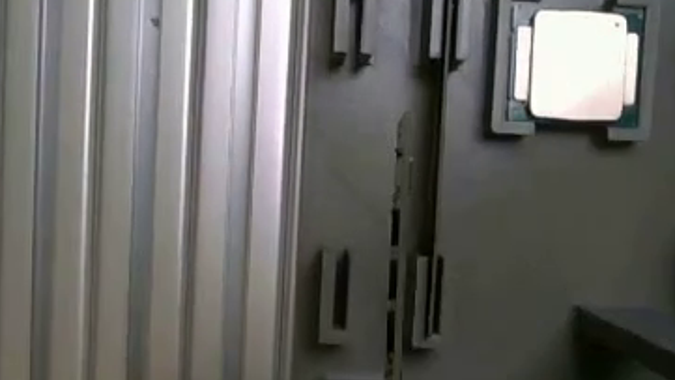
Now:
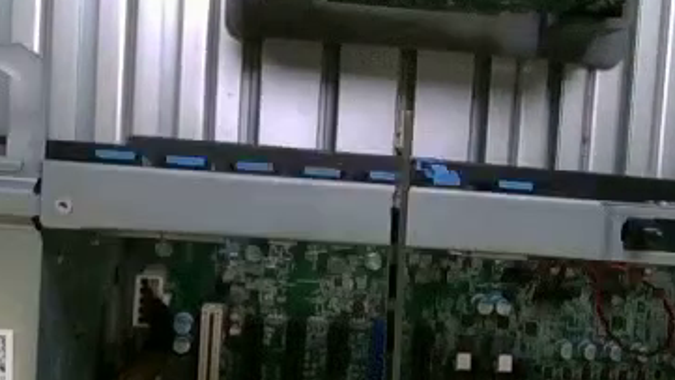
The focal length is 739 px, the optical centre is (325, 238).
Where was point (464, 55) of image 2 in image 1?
out of view
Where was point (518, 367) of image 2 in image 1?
out of view
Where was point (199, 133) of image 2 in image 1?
out of view
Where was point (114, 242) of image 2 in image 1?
out of view
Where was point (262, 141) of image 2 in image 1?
out of view
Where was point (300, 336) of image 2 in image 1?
out of view
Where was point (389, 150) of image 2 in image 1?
out of view
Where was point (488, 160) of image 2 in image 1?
out of view
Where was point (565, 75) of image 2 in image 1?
out of view
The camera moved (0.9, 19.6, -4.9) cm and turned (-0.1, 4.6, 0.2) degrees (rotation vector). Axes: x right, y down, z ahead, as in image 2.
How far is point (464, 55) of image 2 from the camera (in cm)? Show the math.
Match in image 1: out of view, so can't triangulate
Depth by eye ≈ 37.8 cm
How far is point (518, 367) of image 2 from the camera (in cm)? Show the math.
Match in image 1: out of view, so can't triangulate
Depth by eye ≈ 36.8 cm
